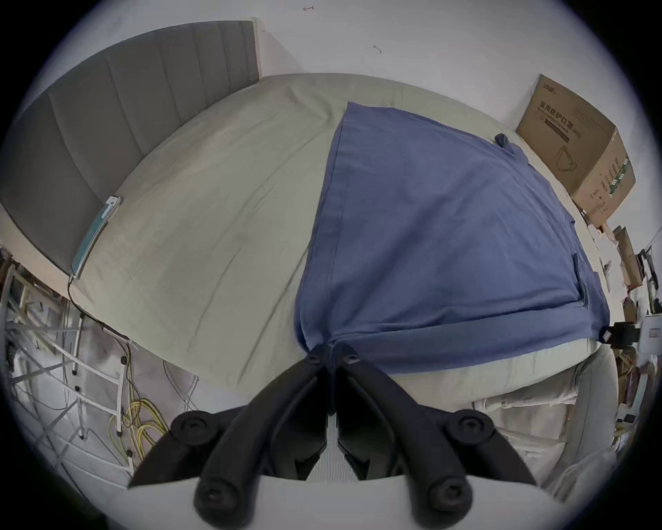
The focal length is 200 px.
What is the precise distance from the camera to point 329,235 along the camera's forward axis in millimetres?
167

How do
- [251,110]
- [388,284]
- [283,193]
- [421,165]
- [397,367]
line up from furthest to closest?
1. [251,110]
2. [421,165]
3. [283,193]
4. [388,284]
5. [397,367]

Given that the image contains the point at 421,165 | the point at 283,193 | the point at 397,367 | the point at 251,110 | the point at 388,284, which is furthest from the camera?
the point at 251,110

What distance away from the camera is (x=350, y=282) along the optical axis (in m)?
0.146

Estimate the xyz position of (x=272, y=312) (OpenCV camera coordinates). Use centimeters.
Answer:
(-4.2, 3.3, 13.4)

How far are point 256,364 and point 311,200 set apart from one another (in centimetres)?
15.2

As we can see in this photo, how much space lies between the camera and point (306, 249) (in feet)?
0.520

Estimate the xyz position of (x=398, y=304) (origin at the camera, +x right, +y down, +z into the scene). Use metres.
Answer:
(0.050, 0.029, 0.141)

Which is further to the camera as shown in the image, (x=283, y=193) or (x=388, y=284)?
(x=283, y=193)

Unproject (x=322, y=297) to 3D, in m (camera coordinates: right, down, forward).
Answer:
(-0.007, 0.023, 0.139)

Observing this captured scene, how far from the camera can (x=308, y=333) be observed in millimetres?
126

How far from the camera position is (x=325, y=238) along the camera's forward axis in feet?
0.540

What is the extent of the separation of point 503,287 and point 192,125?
2.211 ft

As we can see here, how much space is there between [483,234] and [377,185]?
0.134 meters

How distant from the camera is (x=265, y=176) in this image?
205 mm

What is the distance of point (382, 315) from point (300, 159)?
0.668 feet

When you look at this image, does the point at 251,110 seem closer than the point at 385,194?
No

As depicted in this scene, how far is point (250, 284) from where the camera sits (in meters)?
0.143

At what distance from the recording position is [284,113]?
0.311 metres

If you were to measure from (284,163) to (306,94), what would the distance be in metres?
0.374

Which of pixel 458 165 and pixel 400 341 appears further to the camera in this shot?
pixel 458 165

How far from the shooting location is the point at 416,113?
0.359 meters

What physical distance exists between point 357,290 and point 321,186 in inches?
4.62
